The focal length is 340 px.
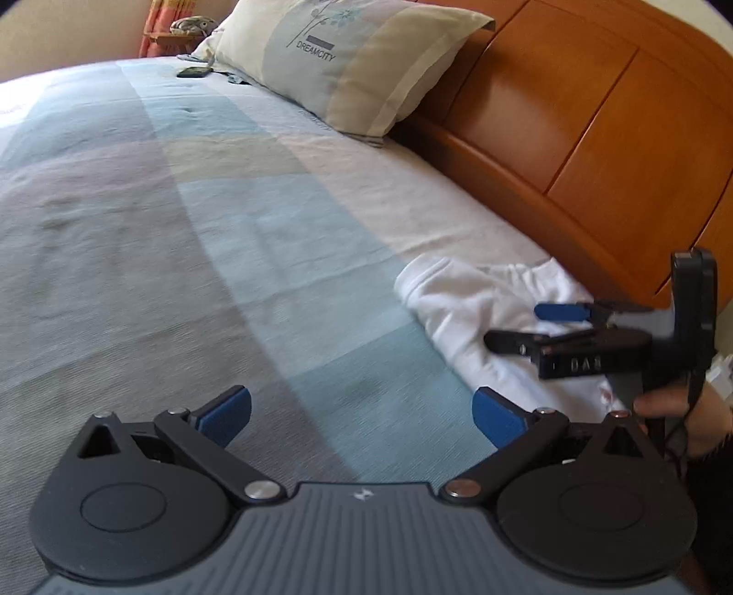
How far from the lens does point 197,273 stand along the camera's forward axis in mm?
224

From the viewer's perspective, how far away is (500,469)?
6.4 cm

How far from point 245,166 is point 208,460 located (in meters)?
0.366

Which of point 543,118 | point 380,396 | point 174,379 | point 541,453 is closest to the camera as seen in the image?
point 541,453

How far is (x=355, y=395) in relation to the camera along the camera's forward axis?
204mm

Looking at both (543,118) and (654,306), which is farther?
(543,118)

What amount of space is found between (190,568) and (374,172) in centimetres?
49.5

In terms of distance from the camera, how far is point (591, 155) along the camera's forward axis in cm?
43.0

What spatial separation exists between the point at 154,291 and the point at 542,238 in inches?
22.08

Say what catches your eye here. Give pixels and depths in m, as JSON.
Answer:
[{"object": "headboard", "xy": [595, 114], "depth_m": 0.406}, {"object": "garment", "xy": [467, 311], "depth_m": 0.247}, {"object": "bed", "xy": [183, 228], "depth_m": 0.250}]

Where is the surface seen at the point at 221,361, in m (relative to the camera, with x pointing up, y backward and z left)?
(-0.030, -0.185, 0.082)

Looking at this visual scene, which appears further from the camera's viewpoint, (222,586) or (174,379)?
(174,379)

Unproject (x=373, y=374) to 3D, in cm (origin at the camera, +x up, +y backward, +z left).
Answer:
(-4.2, -21.9, -0.7)

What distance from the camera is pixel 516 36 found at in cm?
45.8

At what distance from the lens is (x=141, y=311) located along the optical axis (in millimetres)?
184

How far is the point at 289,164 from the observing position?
39.7cm

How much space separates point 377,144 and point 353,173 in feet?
0.583

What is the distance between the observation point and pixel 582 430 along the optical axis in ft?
0.252
